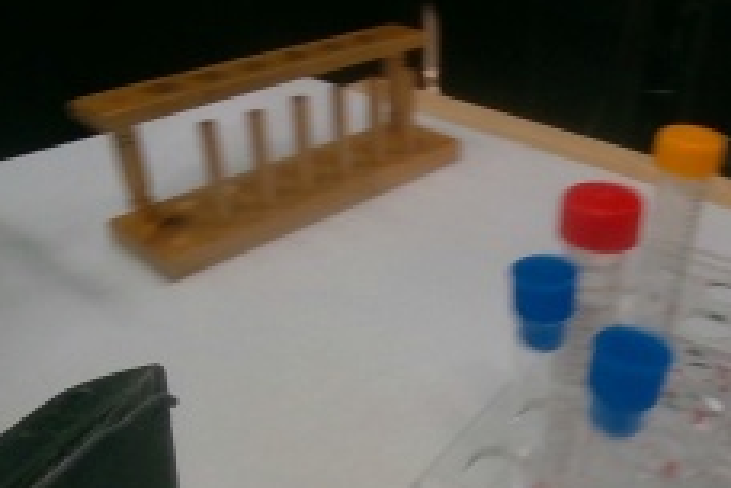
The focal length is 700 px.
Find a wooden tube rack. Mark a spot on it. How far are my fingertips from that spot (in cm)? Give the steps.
Where the fingertips would meet: pixel (496, 393), depth ~ 11.2 cm
Wooden tube rack: pixel (203, 226), depth ~ 40.2 cm
Ahead = object depth - fingertip depth = 40.2 - 11.2 = 29.0 cm
Right of the fingertips ~ -14.6 cm
Down from the fingertips ~ -7.9 cm
Distance = sqrt(ahead**2 + right**2 + down**2) = sqrt(29.0**2 + (-14.6)**2 + (-7.9)**2) = 33.4 cm
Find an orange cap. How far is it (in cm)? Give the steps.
Pixel: (690, 146)
Edges: (655, 150), (726, 150)
Size in pixels = 726 - 655 = 71 px
Physical size ~ 2.2 cm
Distance from the camera = focal length * physical size / size in pixels = 700 * 2.2 / 71 = 21.7 cm
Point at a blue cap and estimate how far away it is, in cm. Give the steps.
Pixel: (633, 354)
Edges: (620, 436), (636, 328)
Size in pixels = sqrt((636 - 620)**2 + (436 - 328)**2) = 109 px
Physical size ~ 2.3 cm
Distance from the camera = focal length * physical size / size in pixels = 700 * 2.3 / 109 = 14.8 cm
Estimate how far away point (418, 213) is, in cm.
44.9
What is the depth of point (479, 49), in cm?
155.9
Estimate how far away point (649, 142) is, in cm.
174.1
